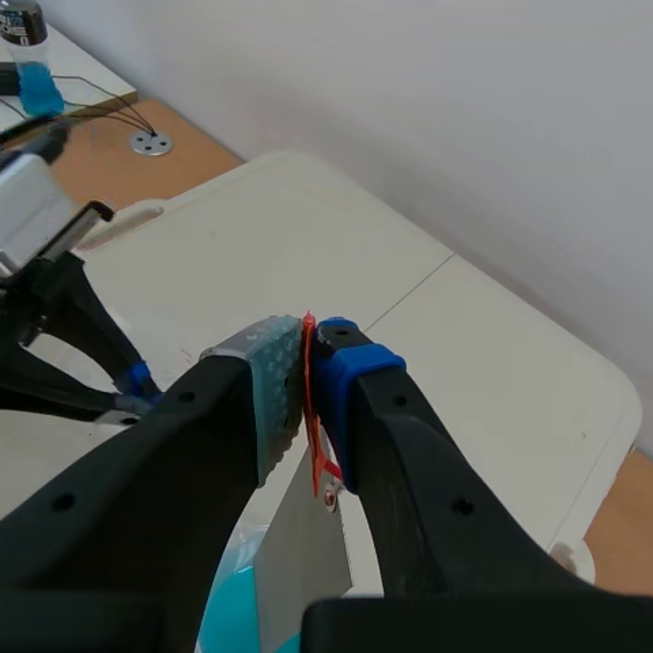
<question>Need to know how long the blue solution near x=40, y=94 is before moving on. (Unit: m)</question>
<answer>0.085 meters.</answer>
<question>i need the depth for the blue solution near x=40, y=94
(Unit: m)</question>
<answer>0.933 meters.</answer>
